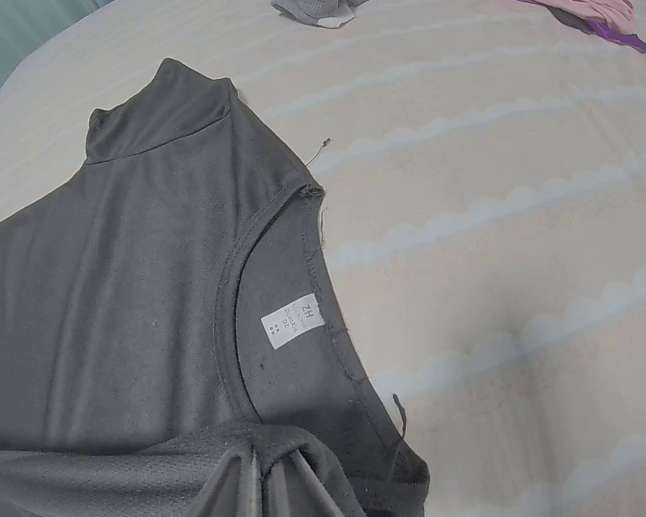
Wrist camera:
**Question:** What depth would a depth sensor at the camera report for the surface at x=425, y=184?
**Answer:** 206 mm

**Question:** Distance between the surface at x=425, y=184 and the surface at x=379, y=469 please
**Answer:** 166 mm

**Question:** How far from the camera would you say the surface at x=371, y=396 is?
**Answer:** 148 mm

**Question:** What depth would a depth sensor at the camera report for the surface at x=416, y=160?
**Answer:** 216 mm

**Question:** I'd like to know which is nearer the camera: the surface at x=99, y=309 or the surface at x=403, y=17.
**Answer:** the surface at x=99, y=309

**Question:** At what distance from the camera does the surface at x=427, y=203 appear?
**Answer:** 199 mm

